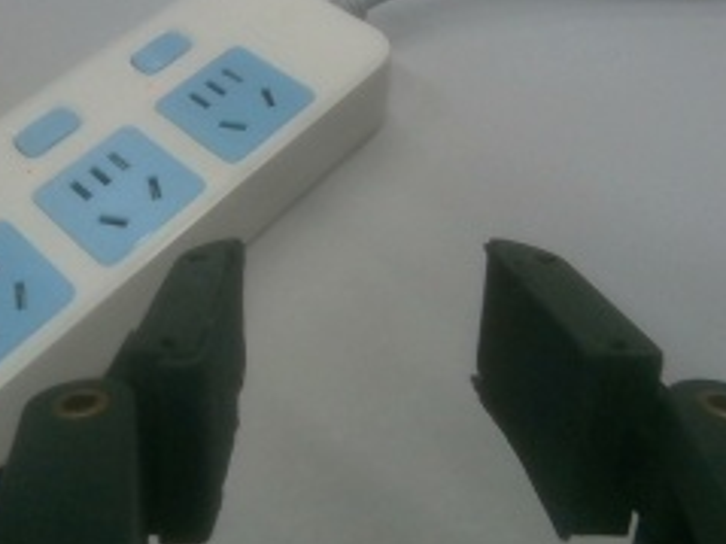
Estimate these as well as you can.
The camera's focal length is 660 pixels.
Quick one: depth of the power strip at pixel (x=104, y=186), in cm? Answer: Relative to the camera, the power strip at pixel (x=104, y=186) sits at a depth of 17 cm.
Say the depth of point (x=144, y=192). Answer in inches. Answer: From the lens, point (x=144, y=192) is about 7 in away.
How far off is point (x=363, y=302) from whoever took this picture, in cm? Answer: The distance from the camera to point (x=363, y=302) is 19 cm.
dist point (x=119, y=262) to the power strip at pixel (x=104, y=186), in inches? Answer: The actual distance between point (x=119, y=262) and the power strip at pixel (x=104, y=186) is close to 1 in.
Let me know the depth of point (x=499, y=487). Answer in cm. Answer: The z-distance from the camera to point (x=499, y=487) is 16 cm.
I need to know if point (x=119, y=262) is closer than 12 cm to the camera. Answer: No
